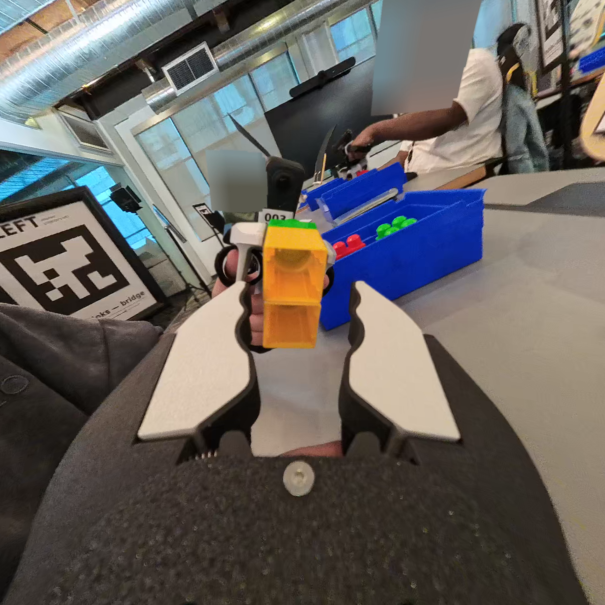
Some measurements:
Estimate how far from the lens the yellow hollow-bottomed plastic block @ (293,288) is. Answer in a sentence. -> The camera sees the yellow hollow-bottomed plastic block @ (293,288) at a depth of 142 mm.
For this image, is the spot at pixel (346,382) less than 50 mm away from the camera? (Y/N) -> N
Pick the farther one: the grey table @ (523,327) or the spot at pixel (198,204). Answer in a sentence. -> Checking the grey table @ (523,327) against the spot at pixel (198,204), the farther from the camera turns out to be the spot at pixel (198,204).
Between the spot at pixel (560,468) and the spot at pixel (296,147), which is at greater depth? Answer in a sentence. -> Seen from the camera, of the spot at pixel (560,468) and the spot at pixel (296,147) the further one is the spot at pixel (296,147).
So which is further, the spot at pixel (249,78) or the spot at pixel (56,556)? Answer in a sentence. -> From the camera's viewpoint, the farther of the spot at pixel (249,78) and the spot at pixel (56,556) is the spot at pixel (249,78).
